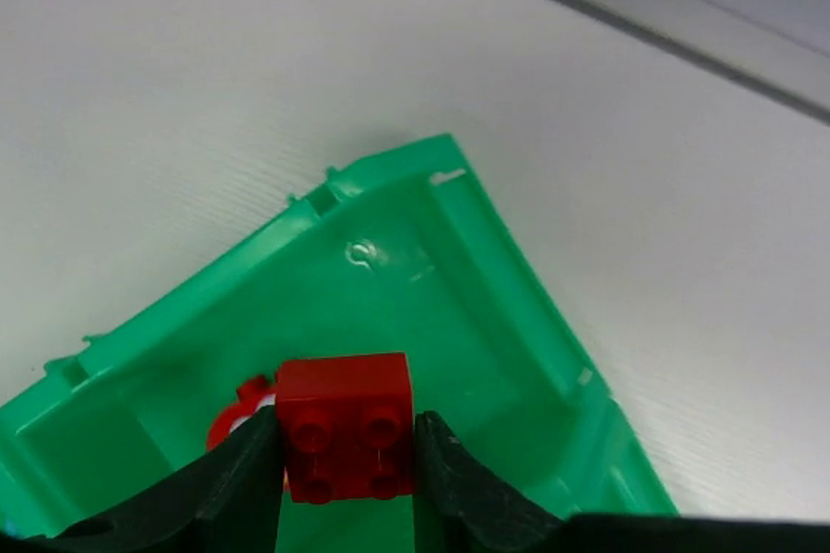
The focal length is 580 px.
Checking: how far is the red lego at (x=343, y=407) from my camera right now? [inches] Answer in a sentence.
The distance from the camera to the red lego at (x=343, y=407) is 5.2 inches.
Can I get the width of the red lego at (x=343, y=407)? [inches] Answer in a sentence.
The red lego at (x=343, y=407) measures 1.2 inches across.
